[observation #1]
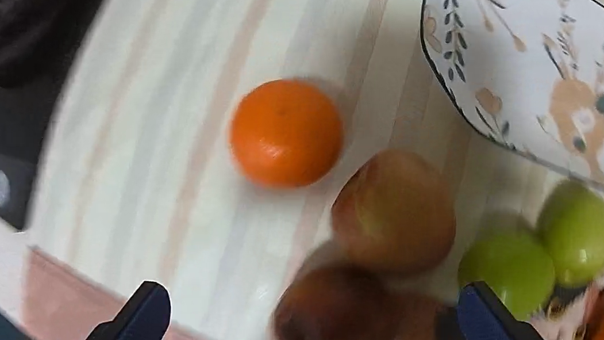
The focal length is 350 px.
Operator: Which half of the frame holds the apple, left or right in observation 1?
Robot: Right
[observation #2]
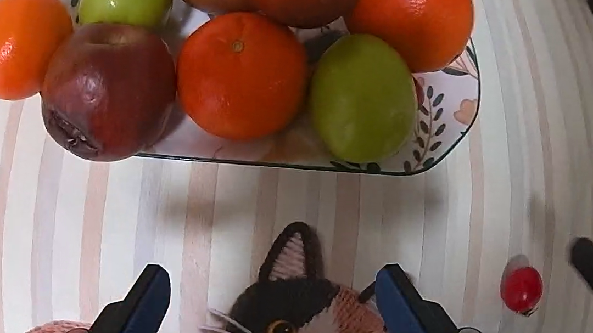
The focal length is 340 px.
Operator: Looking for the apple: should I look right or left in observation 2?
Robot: Left
